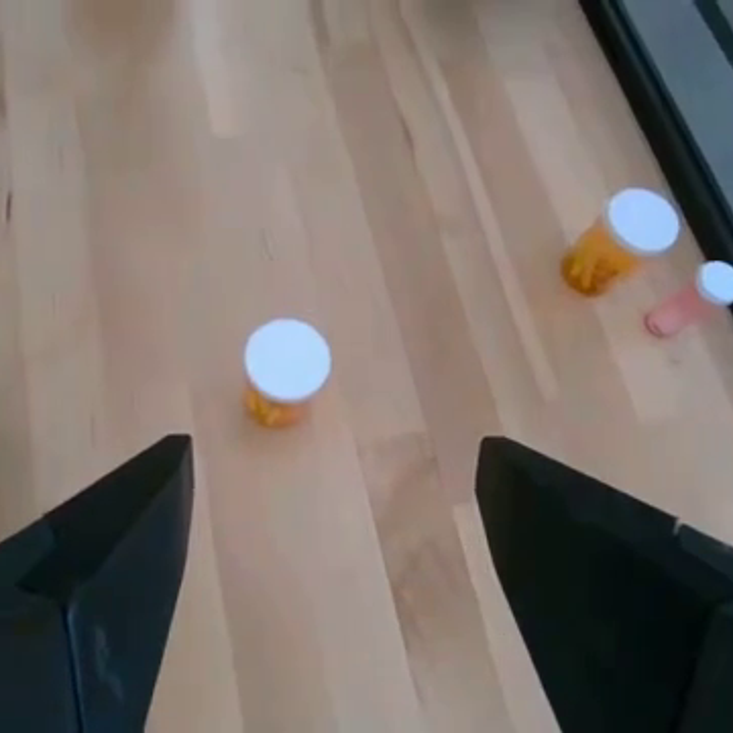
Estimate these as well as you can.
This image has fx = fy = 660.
Operator: teleop here, will the white cap at <286, 355> fit between the pads at 0.11 m open? Return a boolean.
Robot: True
Operator: How far does the camera sit from the bottle at <715, 292>?
Robot: 0.394 m.
